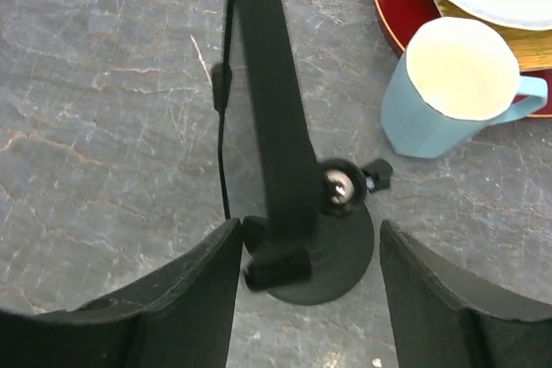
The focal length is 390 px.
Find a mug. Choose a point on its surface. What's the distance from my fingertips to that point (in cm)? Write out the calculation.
Where the fingertips would meet: pixel (312, 228), depth ≈ 14.9 cm
Mug: pixel (456, 81), depth ≈ 26.5 cm
Ahead = object depth - fingertip depth = 26.5 - 14.9 = 11.6 cm
Right of the fingertips ≈ 9.7 cm
Down from the fingertips ≈ -8.4 cm
Distance = √(ahead² + right² + down²) = √(11.6² + 9.7² + (-8.4)²) = 17.3 cm
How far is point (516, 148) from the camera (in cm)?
38.0
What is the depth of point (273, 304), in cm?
31.5
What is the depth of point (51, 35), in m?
0.368
